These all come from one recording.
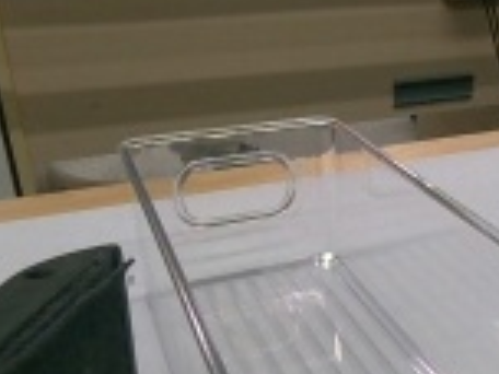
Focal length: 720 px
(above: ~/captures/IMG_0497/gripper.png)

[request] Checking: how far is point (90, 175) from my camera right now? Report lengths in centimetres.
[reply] 200
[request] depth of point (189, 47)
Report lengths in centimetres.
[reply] 148
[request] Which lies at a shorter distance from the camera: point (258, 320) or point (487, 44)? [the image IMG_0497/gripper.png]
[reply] point (258, 320)
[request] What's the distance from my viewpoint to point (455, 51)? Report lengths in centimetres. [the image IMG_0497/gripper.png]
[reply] 161
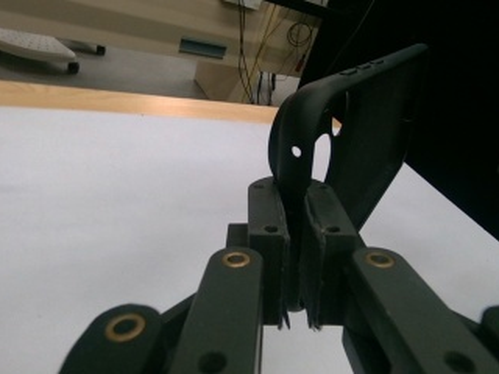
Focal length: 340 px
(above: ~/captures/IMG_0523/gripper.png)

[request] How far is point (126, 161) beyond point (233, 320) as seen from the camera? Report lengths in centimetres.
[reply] 27
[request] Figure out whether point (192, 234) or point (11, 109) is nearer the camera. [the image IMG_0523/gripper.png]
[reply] point (192, 234)
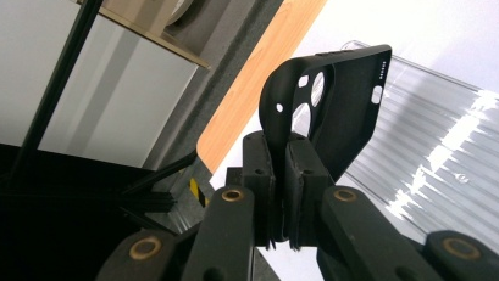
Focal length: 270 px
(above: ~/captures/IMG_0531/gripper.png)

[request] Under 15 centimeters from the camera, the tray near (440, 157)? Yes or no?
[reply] No.
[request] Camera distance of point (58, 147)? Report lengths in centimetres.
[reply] 124
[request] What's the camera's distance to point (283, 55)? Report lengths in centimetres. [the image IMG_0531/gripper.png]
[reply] 40
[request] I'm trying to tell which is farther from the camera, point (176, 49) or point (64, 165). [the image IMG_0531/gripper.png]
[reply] point (176, 49)
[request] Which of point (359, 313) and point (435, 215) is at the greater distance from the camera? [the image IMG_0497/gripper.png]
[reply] point (359, 313)
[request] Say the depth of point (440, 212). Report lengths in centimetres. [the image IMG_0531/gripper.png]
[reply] 23
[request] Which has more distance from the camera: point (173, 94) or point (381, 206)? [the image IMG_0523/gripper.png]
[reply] point (173, 94)
